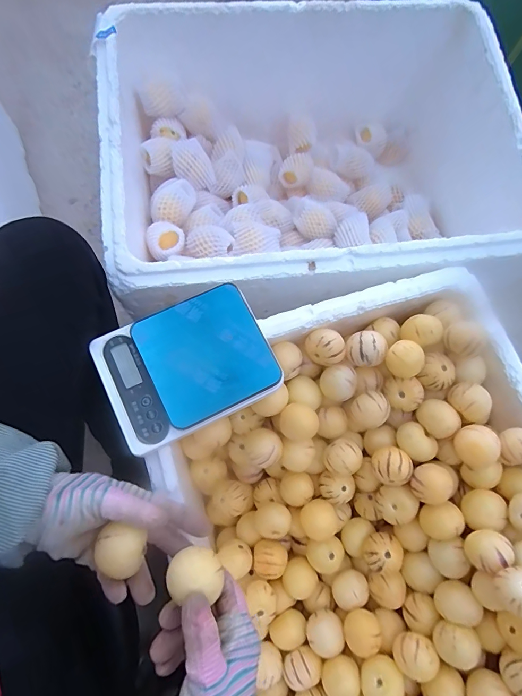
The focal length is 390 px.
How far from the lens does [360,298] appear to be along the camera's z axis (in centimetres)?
47.7

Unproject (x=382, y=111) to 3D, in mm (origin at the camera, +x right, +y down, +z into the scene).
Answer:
(227, -443, 748)

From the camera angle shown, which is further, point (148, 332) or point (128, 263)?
point (128, 263)

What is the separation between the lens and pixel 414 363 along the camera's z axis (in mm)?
445

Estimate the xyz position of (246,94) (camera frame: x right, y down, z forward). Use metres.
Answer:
(-0.026, -0.456, 0.720)

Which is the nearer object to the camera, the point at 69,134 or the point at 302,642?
the point at 302,642

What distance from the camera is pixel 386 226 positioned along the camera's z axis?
71.4 centimetres

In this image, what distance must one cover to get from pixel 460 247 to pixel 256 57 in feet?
1.508

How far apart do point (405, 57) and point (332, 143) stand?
186mm

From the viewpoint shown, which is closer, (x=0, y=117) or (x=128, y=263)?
(x=128, y=263)

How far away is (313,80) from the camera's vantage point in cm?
70.4

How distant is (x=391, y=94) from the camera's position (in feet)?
2.365

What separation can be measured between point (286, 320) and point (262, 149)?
445mm

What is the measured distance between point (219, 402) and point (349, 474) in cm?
19.2

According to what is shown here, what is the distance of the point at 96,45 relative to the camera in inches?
21.66

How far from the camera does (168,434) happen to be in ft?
1.274

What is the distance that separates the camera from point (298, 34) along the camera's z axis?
0.621m

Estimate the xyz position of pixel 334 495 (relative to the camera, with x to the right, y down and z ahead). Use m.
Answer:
(0.090, 0.181, 0.476)

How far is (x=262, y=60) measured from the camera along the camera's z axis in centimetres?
65.8

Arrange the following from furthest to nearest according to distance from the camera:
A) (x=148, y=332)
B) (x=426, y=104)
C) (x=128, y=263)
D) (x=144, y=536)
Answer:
(x=426, y=104) → (x=128, y=263) → (x=148, y=332) → (x=144, y=536)

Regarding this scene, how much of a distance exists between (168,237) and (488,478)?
1.714 feet

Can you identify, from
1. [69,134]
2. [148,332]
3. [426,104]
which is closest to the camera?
[148,332]

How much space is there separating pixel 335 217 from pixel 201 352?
0.420 metres
